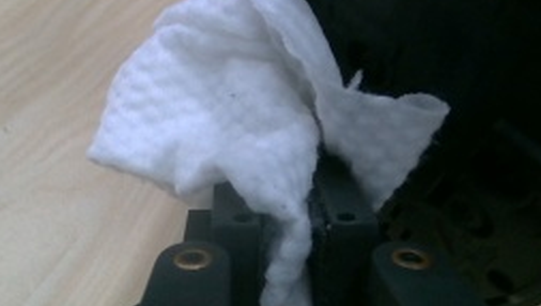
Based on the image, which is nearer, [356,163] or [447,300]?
[447,300]

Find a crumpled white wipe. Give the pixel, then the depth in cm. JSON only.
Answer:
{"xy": [238, 114], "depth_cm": 9.3}

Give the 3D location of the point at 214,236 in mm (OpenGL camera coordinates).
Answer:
(-9, -14, -77)

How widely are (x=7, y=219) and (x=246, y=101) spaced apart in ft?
0.383

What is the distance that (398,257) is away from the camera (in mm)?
73

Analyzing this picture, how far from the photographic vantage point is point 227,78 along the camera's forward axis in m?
0.096

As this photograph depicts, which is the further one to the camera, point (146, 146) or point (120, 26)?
point (120, 26)

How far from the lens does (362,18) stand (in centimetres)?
8.6

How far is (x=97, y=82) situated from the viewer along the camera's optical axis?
0.209 meters

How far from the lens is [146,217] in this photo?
7.27 inches

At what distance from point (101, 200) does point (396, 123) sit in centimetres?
13.3

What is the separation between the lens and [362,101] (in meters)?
0.086

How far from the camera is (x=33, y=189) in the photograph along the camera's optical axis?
16.9 cm

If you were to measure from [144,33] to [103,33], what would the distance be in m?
0.022

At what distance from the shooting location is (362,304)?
7.8 centimetres

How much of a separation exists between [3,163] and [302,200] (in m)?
0.136

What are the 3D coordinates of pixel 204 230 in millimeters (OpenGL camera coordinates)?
(-13, -15, -87)

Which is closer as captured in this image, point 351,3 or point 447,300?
point 447,300
